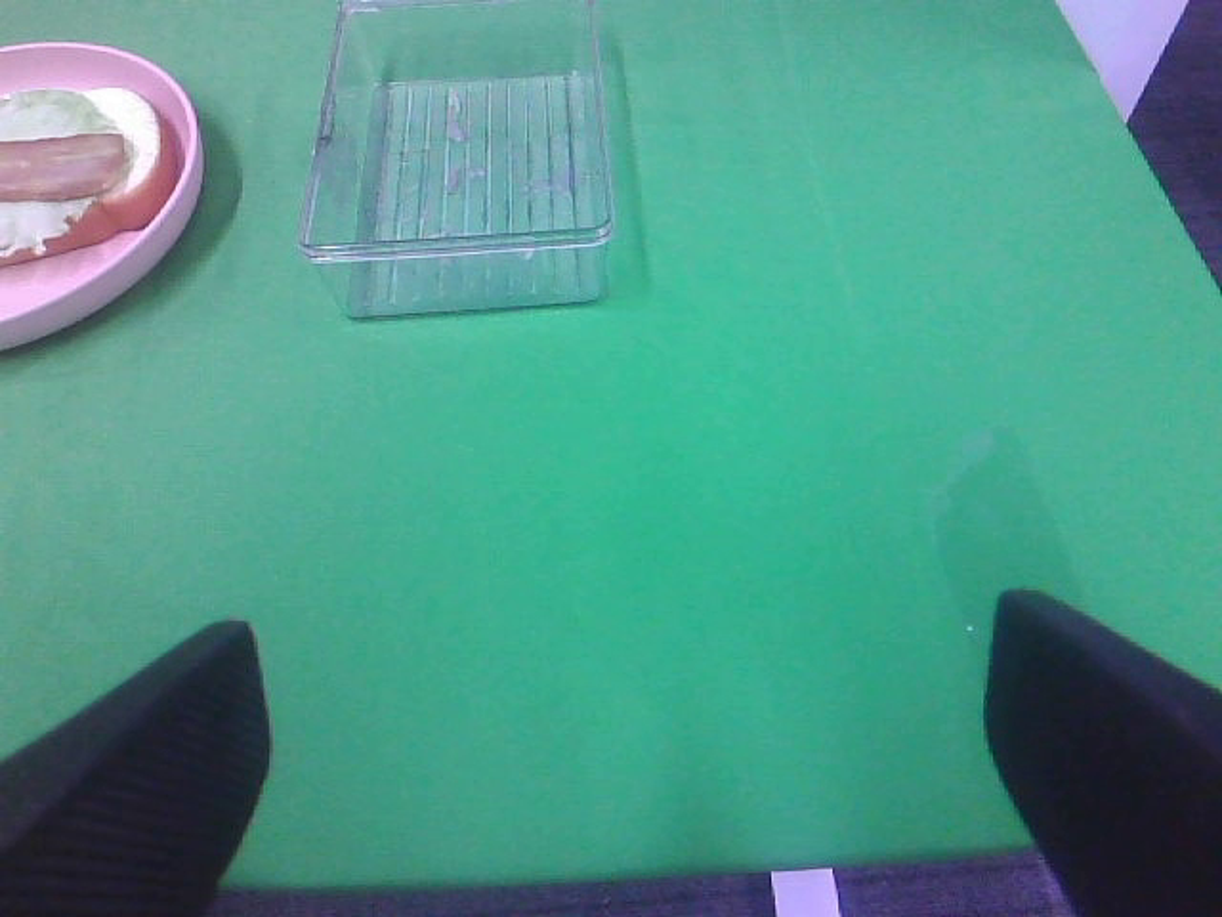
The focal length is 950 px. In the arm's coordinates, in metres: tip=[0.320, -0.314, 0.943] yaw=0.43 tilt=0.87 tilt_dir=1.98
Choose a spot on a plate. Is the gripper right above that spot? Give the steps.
Plate: pixel (48, 295)
Going straight down, the gripper lands at: (579, 849)
Gap right in the picture ~ -0.242 m
Gap up in the picture ~ 0.233 m
Picture right, in the arm's axes = (cos(yaw), sin(yaw)) = (cos(0.43), sin(0.43)) = (0.909, 0.417)
Picture up, in the arm's axes = (-sin(yaw), cos(yaw)) = (-0.417, 0.909)
Move = gap right * picture right + gap up * picture up = -0.242 * (0.909, 0.417) + 0.233 * (-0.417, 0.909) = (-0.317, 0.111) m
Target = tip + move = (0.320, -0.314) + (-0.317, 0.111) = (0.003, -0.203) m
Length of the move = sqrt((-0.317)**2 + 0.111**2) = 0.336 m
Lined up (within 0.02 m)? 0.336 >= 0.02, so no
